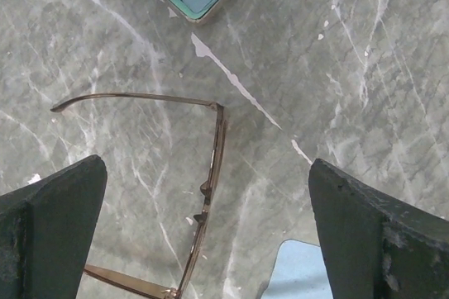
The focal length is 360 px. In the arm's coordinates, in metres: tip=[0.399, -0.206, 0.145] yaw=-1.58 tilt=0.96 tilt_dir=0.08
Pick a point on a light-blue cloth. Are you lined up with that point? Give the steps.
Light-blue cloth: at (297, 296)
Going straight down, the gripper lands at: (233, 155)
Gap right in the image: about 0.049 m
Gap up in the image: about -0.106 m
Image right, in the arm's axes = (cos(yaw), sin(yaw)) = (cos(-1.58), sin(-1.58)) = (-0.009, -1.000)
Image up, in the arm's axes = (-sin(yaw), cos(yaw)) = (1.000, -0.009)
Move = gap right * image right + gap up * image up = 0.049 * (-0.009, -1.000) + (-0.106) * (1.000, -0.009) = (-0.106, -0.048) m
Goal = tip + move = (0.399, -0.206) + (-0.106, -0.048) = (0.293, -0.254) m
Distance to move = sqrt((-0.106)^2 + (-0.048)^2) = 0.116 m
Lined up (within 0.02 m)? 0.116 >= 0.02, so no
